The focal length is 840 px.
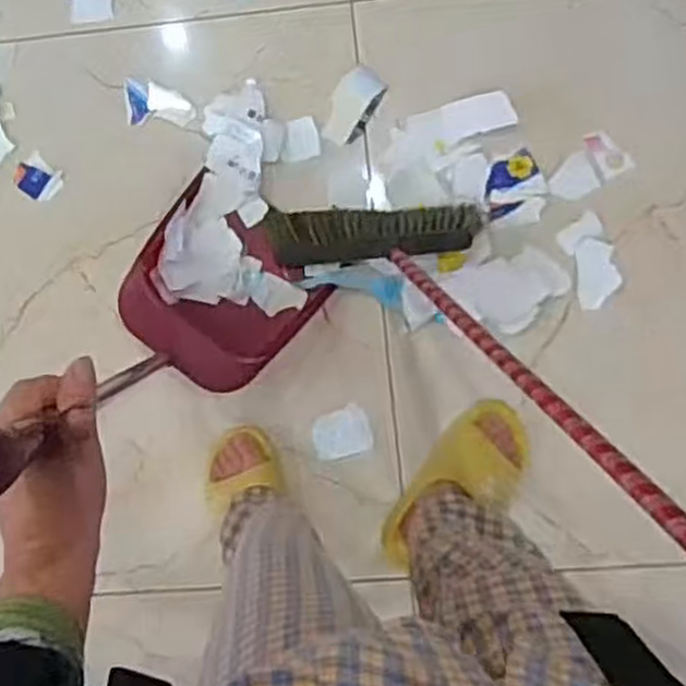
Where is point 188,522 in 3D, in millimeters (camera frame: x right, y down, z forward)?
(-216, 237, 1160)

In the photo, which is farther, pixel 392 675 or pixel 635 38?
pixel 635 38

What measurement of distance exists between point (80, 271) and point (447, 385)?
0.529m

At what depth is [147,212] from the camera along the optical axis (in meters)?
1.145

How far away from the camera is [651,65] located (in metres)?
1.154

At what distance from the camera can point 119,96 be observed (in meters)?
1.129

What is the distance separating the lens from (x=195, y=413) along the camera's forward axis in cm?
115.7

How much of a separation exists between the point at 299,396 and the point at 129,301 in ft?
0.905

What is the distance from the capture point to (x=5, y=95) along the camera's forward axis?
112.3 cm

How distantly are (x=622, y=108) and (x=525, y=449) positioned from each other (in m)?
0.472

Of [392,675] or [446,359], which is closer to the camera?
[392,675]

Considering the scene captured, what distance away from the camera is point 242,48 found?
113.3cm

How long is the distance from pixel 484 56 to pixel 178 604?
0.845 m

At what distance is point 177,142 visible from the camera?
1137mm

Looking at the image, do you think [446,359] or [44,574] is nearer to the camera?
[44,574]

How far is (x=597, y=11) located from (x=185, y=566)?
0.920m

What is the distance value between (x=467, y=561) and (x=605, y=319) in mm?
453

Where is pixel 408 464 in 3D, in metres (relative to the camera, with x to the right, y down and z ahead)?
(0.077, 0.154, 1.196)

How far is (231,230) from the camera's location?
113.9 centimetres

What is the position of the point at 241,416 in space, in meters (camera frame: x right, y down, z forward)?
(-0.145, 0.095, 1.168)

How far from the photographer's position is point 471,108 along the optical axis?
1.151 metres
